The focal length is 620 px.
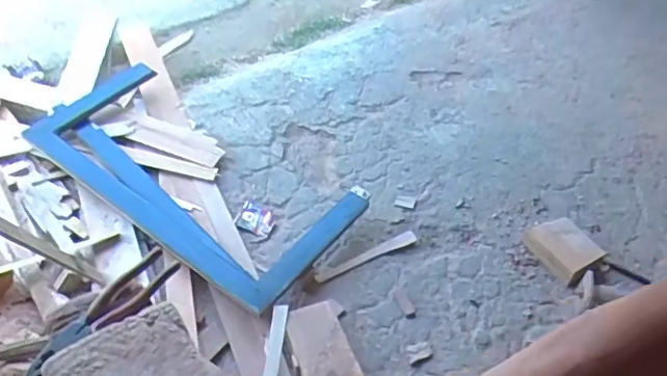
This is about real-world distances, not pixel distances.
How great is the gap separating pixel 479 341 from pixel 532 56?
3.975 feet

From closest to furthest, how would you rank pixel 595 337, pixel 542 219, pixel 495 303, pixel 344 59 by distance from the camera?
pixel 595 337 → pixel 495 303 → pixel 542 219 → pixel 344 59

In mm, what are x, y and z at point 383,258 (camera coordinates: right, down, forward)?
(128, 178, 1575)

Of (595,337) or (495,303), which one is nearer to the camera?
(595,337)

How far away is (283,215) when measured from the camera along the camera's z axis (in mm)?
1636

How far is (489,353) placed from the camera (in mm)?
1423

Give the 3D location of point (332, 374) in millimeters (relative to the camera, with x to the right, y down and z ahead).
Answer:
(-1, 389, 1294)

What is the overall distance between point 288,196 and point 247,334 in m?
0.43

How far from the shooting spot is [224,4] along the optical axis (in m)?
2.27

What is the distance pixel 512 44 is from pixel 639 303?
1.91 metres

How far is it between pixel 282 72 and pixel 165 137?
44.1cm

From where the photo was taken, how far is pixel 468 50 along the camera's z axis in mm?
2185

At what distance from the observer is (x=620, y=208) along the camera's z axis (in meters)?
1.78

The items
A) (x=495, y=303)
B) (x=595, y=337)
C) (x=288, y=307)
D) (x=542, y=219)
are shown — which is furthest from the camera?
(x=542, y=219)

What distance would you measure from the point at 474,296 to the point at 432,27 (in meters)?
1.11

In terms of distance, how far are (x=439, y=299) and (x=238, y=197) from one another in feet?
1.92

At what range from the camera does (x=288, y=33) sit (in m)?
2.21

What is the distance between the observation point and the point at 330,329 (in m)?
1.34

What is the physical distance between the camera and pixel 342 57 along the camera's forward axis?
81.10 inches

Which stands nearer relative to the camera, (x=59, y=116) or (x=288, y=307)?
(x=288, y=307)

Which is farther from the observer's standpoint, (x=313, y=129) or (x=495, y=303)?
(x=313, y=129)

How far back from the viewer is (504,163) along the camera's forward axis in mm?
1831

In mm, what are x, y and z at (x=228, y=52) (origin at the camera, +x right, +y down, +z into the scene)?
(-367, -472, 2162)
